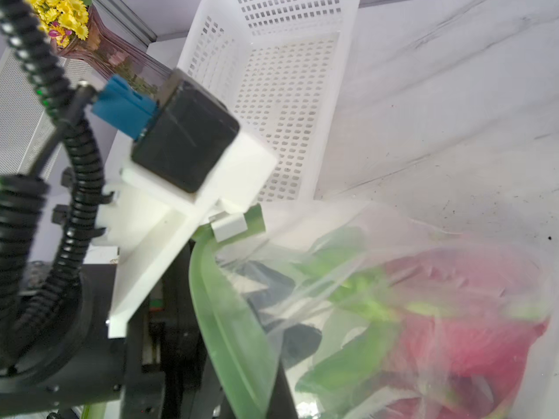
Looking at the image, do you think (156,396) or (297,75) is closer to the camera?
(156,396)

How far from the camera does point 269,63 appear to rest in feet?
1.60

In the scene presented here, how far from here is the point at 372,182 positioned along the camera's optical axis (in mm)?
380

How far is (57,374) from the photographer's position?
0.11 metres

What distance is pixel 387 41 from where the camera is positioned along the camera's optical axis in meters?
0.41

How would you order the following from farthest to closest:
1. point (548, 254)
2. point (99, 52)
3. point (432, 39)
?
1. point (99, 52)
2. point (432, 39)
3. point (548, 254)

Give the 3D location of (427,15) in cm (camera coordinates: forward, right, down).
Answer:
(39.9, 19.6, -24.3)

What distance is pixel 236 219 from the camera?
0.12 m

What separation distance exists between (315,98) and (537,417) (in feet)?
1.28

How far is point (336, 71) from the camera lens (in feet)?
1.04

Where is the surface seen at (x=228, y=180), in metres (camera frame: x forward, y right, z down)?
(0.103, -0.019, -0.010)

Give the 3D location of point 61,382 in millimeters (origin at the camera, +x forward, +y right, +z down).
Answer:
(108, -83, 62)

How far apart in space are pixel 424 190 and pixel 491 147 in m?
0.08

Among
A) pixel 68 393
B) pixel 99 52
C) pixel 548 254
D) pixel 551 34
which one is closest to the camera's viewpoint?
pixel 68 393

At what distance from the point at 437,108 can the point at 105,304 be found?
39.2 centimetres

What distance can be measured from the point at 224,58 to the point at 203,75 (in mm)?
53

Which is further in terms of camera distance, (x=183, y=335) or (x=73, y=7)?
(x=73, y=7)

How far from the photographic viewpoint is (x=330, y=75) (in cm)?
31.7

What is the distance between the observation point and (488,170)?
332 mm

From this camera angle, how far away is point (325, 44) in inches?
17.66

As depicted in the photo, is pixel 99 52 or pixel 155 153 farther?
pixel 99 52

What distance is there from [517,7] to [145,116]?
0.46 m

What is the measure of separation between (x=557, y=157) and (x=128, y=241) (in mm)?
391
